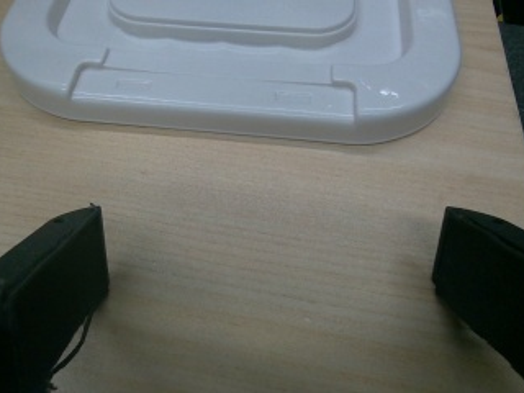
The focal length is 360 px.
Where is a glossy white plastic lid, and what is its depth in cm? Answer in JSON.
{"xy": [333, 71], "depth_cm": 11.9}
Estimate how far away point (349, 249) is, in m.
0.104
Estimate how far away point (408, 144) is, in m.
0.121
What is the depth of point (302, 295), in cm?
9.8
